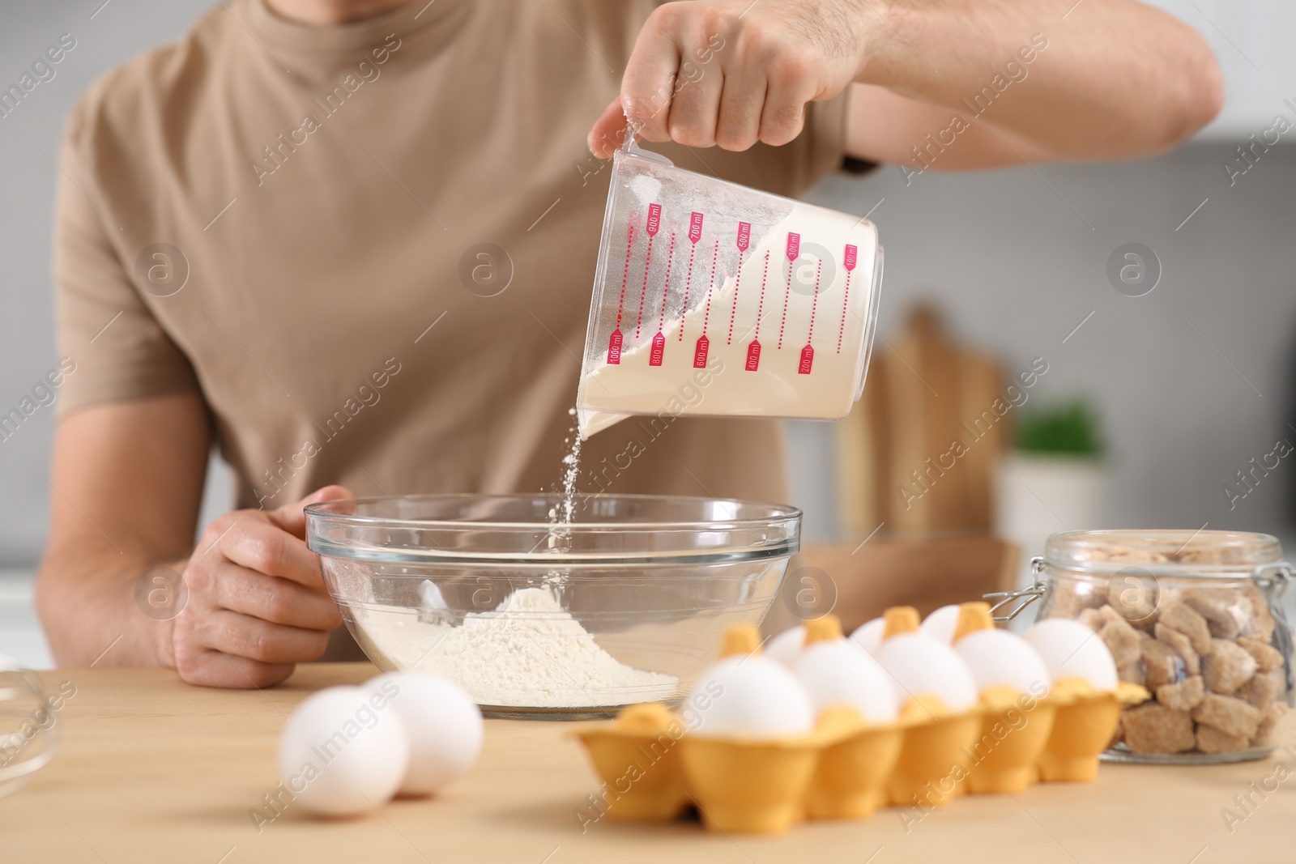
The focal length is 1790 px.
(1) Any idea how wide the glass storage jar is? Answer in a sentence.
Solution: Side to side, the width of the glass storage jar is about 111mm.
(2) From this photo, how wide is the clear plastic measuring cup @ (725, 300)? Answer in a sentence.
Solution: Width-wise, the clear plastic measuring cup @ (725, 300) comes in at 108mm.
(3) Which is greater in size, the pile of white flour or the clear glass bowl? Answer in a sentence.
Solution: By real-world size, the winner out of the pile of white flour and the clear glass bowl is the clear glass bowl.
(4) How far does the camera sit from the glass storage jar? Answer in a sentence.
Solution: The glass storage jar lies at roughly 725mm from the camera.
